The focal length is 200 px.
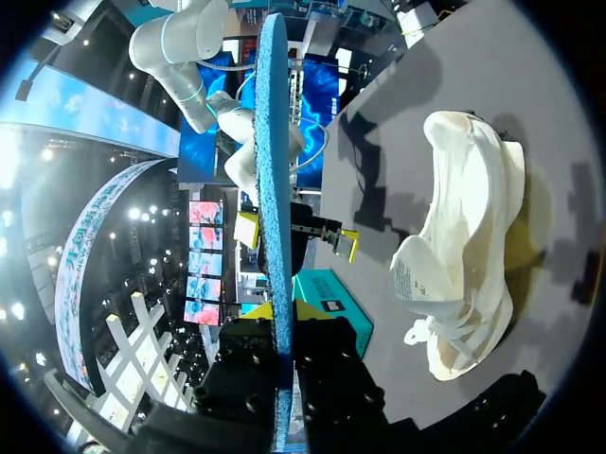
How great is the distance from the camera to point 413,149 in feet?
0.977

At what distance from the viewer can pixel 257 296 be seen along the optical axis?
673.0 cm

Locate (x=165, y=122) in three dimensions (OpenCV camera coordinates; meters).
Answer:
(-3.789, -3.010, 4.323)

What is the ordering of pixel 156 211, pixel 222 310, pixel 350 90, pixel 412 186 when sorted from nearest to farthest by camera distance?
pixel 412 186 → pixel 350 90 → pixel 156 211 → pixel 222 310

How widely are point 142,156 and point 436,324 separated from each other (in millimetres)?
5936

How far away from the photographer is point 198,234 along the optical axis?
21.130 feet

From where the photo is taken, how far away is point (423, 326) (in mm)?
161

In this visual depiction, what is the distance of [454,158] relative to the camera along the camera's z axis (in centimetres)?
13.8

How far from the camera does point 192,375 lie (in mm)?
5242

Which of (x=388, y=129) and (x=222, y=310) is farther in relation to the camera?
(x=222, y=310)

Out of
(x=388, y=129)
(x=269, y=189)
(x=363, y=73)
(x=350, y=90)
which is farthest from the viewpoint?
(x=350, y=90)

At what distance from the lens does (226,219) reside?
21.429 ft

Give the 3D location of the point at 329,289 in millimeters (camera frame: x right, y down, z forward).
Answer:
(102, 192, 577)

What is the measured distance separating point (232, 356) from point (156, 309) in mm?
6379

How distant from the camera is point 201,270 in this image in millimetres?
6572

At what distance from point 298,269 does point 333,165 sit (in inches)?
22.85

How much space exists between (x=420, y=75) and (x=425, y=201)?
0.238m

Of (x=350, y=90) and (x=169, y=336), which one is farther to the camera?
(x=169, y=336)

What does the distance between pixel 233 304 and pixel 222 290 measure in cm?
64.3

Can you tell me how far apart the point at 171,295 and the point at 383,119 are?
740.7 centimetres

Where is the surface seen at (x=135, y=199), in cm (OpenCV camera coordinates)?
(-402.2, -68.2, 382.4)

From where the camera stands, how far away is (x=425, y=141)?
26.1 centimetres

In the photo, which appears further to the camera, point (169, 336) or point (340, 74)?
point (169, 336)
